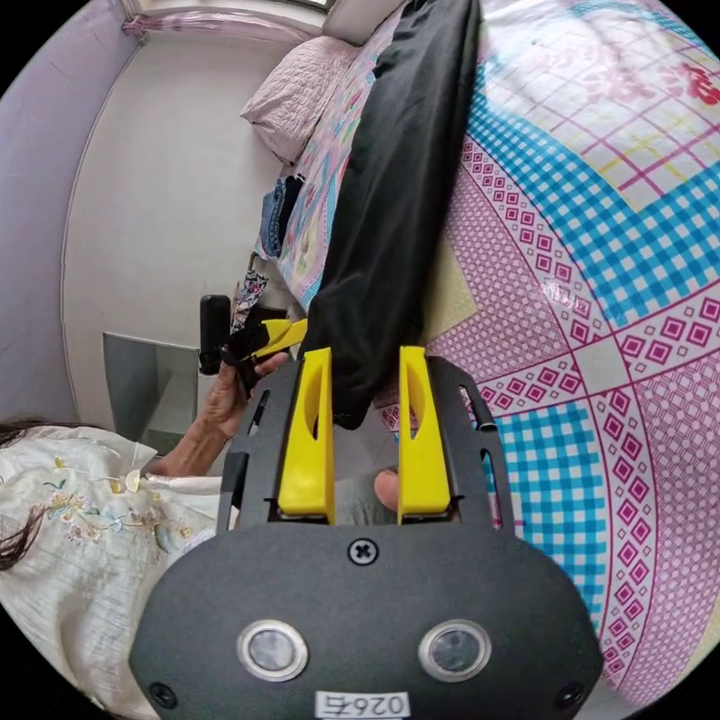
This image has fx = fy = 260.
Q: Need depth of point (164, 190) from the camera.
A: Point (164, 190) sits about 148 centimeters away.
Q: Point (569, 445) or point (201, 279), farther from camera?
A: Point (201, 279) is the farther one.
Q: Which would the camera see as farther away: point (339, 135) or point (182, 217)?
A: Point (182, 217) is further.
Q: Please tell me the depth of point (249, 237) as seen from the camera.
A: Depth: 199 centimeters.
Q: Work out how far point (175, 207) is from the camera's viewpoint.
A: The camera is 159 centimeters from point (175, 207).
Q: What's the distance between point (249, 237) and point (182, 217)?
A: Just about 63 centimeters.
